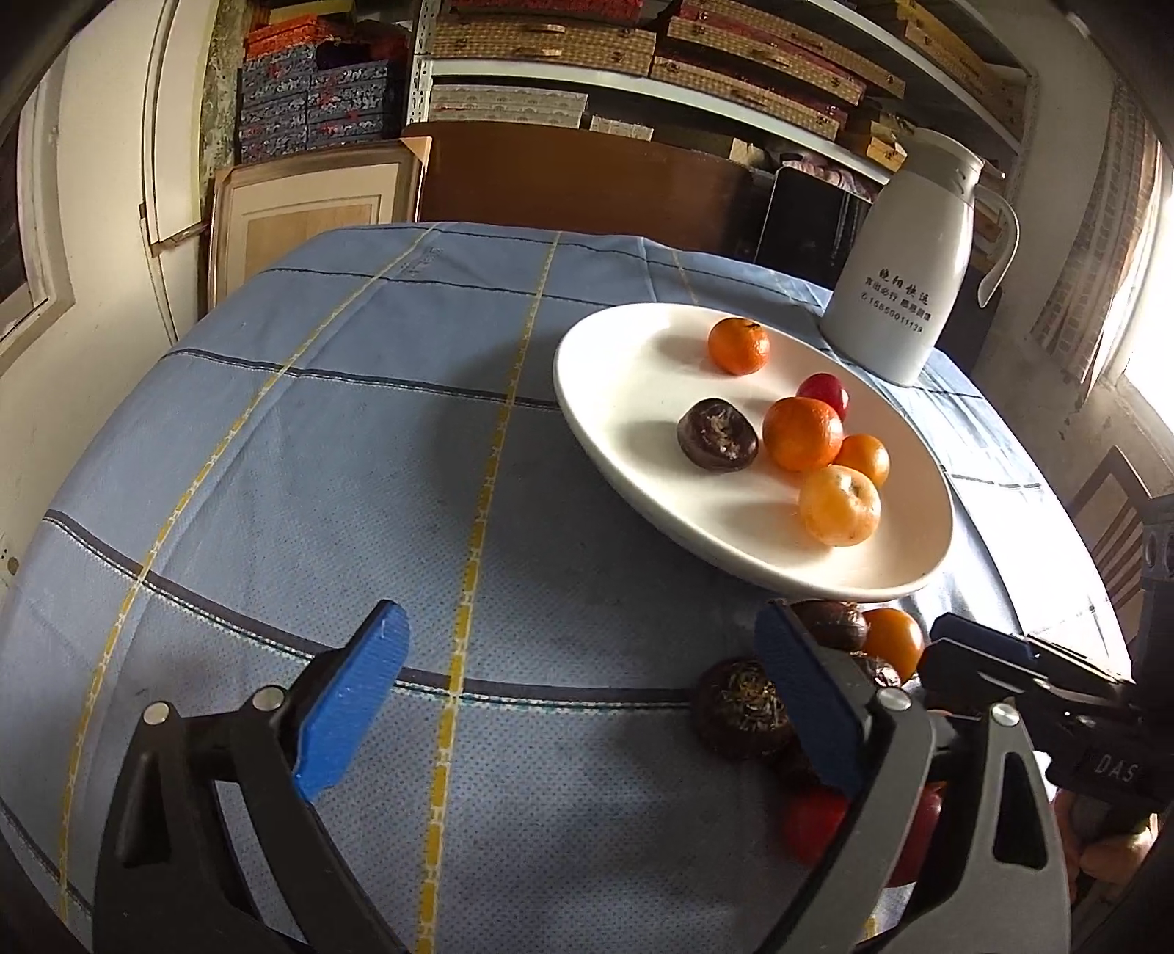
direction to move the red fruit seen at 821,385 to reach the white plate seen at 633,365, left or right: left
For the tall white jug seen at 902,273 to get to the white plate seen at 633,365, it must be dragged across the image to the left.
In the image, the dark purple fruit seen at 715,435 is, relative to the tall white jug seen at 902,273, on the left.
